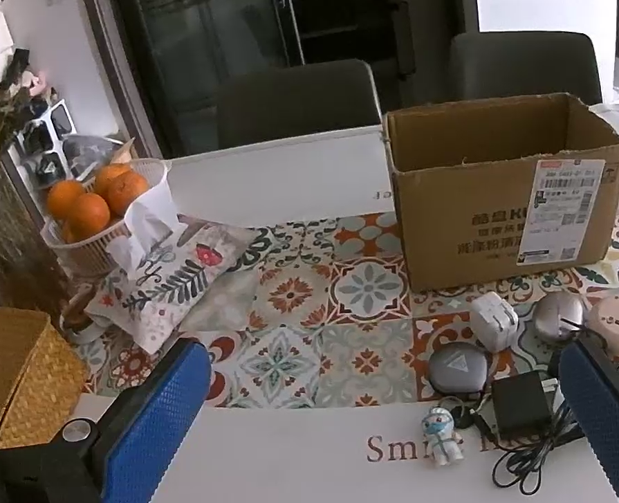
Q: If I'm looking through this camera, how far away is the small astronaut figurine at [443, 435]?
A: Roughly 30.8 cm
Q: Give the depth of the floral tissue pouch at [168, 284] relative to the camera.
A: Roughly 49.6 cm
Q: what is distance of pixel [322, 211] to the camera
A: Roughly 62.7 cm
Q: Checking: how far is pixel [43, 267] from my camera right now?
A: Roughly 54.7 cm
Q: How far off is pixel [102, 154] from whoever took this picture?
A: Roughly 177.0 cm
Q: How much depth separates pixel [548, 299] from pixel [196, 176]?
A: Roughly 46.2 cm
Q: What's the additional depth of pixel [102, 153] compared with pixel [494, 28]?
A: Roughly 43.0 cm
